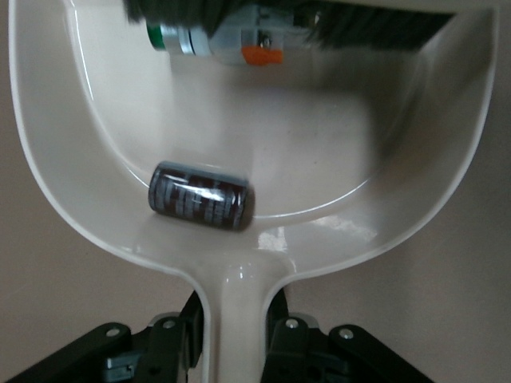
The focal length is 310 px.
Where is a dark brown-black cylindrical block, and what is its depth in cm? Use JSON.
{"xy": [201, 195], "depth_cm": 18.6}
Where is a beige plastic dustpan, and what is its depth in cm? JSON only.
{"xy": [104, 159], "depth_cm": 19.2}
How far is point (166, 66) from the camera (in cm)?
19.5
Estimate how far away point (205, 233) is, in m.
0.183
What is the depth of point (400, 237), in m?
0.148
